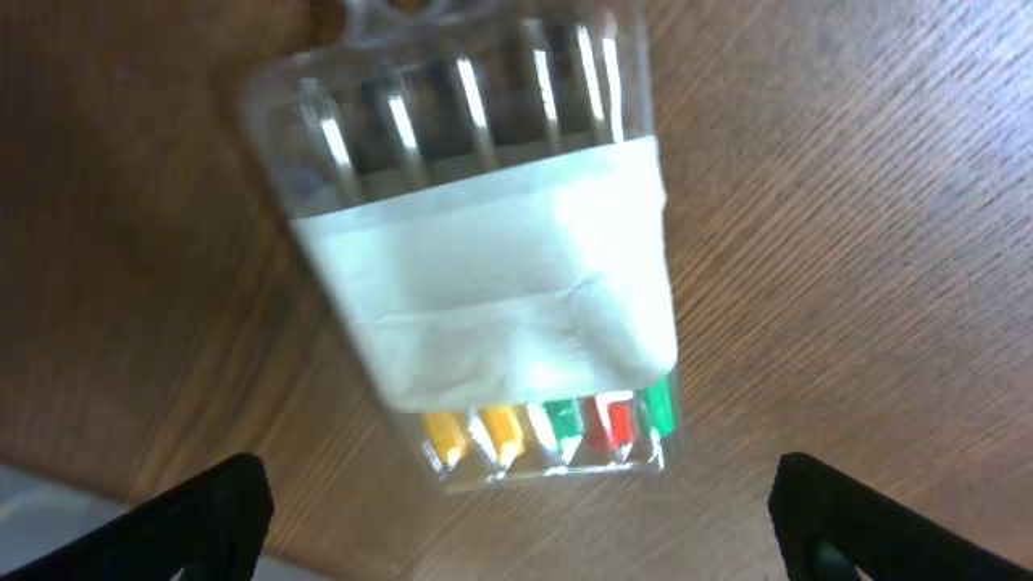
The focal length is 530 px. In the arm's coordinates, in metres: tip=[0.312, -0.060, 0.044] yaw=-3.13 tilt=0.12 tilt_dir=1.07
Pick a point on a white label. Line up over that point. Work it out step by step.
White label: pixel (493, 275)
Where the gripper would land: (519, 381)
Gap right in the picture ~ -0.006 m
Gap up in the picture ~ 0.028 m
Picture right, in the arm's axes = (cos(yaw), sin(yaw)) = (cos(-3.13), sin(-3.13)) = (-1.000, -0.012)
Picture up, in the arm's axes = (-sin(yaw), cos(yaw)) = (0.012, -1.000)
Move = gap right * picture right + gap up * picture up = -0.006 * (-1.000, -0.012) + 0.028 * (0.012, -1.000) = (0.006, -0.028) m
New position = tip + move = (0.312, -0.060) + (0.006, -0.028) = (0.318, -0.088) m
Distance to move = sqrt(0.006**2 + (-0.028)**2) = 0.029 m
Already lined up (within 0.02 m)? 0.029 >= 0.02, so no
